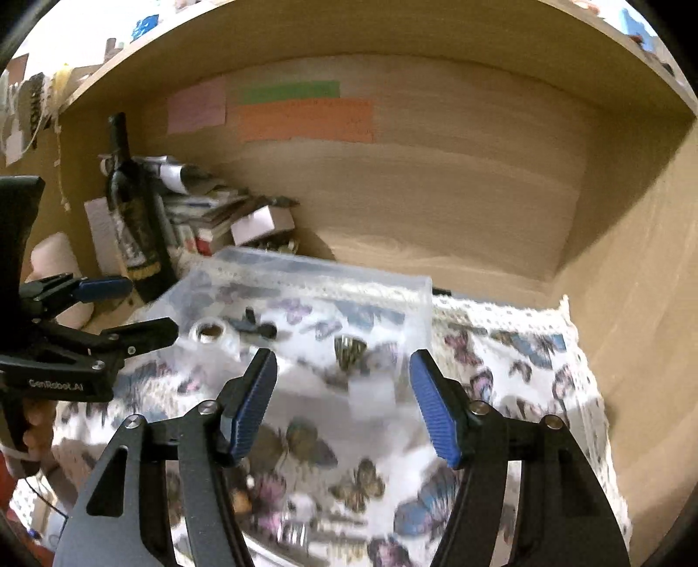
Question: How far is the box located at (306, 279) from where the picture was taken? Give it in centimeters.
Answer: approx. 36 cm

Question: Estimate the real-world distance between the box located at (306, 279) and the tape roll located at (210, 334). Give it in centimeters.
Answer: approx. 16 cm

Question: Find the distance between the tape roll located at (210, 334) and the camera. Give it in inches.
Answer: approx. 10 in

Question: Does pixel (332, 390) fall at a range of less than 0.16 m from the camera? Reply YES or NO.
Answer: NO

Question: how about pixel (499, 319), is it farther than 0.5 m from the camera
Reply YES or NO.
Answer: NO

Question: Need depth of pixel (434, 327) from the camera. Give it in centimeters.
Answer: approx. 31 cm

